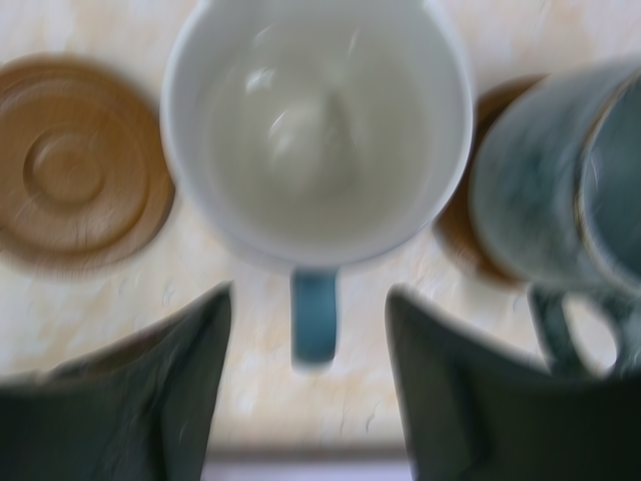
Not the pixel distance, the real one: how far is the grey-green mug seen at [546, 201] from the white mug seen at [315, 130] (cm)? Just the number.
10.7
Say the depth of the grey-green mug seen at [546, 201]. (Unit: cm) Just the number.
13.2
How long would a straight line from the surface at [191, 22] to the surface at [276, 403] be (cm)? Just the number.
19.5
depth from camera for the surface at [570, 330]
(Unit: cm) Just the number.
18.4
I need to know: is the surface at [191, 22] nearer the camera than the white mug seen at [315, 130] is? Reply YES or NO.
YES
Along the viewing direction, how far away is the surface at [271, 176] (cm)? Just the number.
19.5
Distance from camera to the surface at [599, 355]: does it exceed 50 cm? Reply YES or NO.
NO
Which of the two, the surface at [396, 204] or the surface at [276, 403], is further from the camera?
surface at [276, 403]
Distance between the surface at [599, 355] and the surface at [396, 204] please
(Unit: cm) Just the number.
19.6
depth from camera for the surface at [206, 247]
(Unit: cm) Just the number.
21.4
